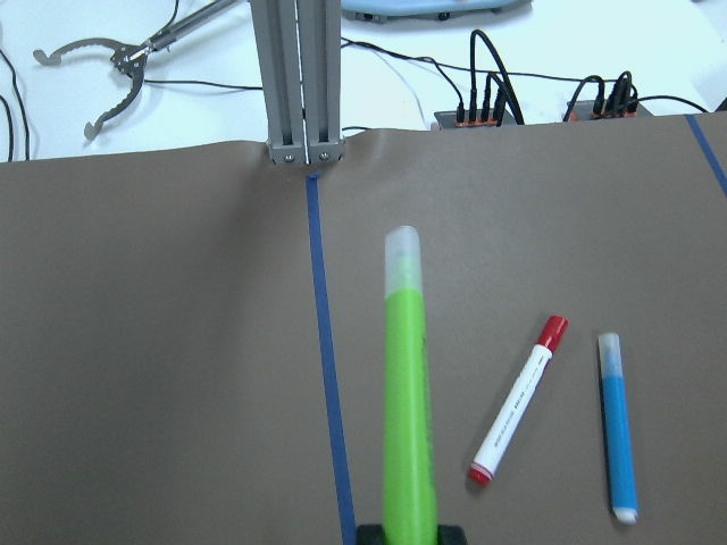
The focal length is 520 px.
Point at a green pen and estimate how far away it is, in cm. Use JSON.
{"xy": [410, 499], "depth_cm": 14.2}
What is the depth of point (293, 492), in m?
0.361
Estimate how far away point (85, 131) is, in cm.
63.8
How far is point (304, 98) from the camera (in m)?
0.431
